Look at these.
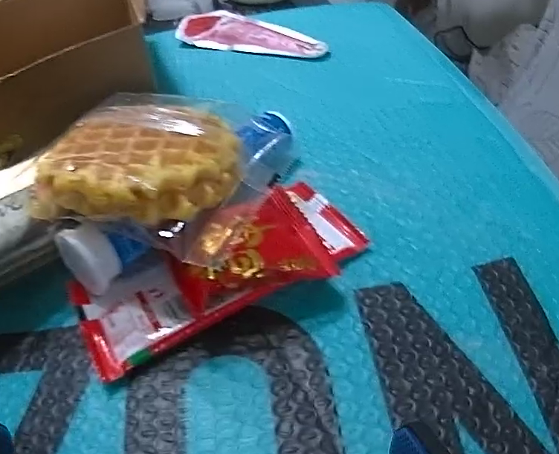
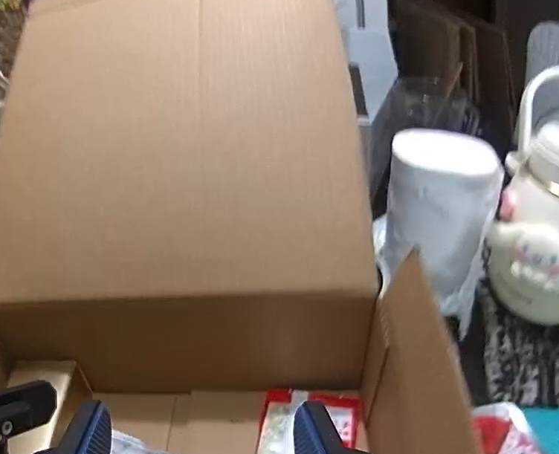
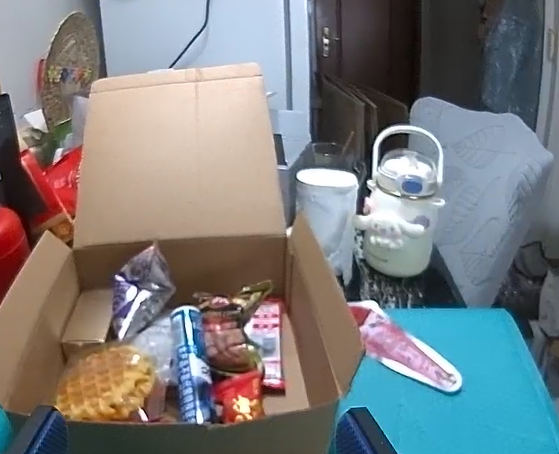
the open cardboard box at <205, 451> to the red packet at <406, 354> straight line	9 inches.
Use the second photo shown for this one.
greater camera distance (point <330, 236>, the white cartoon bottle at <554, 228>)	The white cartoon bottle at <554, 228>.
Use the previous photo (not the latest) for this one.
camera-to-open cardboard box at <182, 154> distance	10 inches.
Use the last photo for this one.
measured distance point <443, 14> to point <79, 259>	141 inches.
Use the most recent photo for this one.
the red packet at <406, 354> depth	17 inches.
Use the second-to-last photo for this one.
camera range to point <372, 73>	21 inches.
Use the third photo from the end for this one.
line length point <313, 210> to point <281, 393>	4 inches.
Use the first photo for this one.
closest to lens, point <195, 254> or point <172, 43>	Point <195, 254>.
